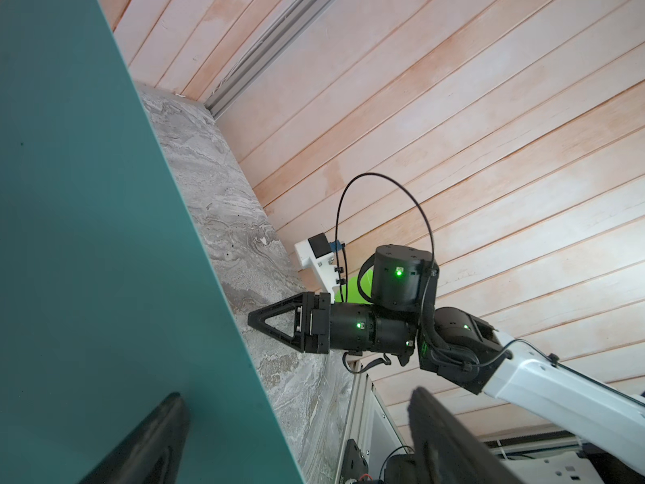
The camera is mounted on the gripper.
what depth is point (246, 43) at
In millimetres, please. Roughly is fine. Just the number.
567
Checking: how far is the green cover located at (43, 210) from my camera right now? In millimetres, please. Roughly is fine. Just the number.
95
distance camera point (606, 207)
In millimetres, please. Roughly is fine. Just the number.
553
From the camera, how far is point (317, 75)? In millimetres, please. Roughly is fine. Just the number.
600
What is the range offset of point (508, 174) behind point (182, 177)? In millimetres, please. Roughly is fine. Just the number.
129
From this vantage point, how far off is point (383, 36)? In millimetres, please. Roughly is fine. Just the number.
558
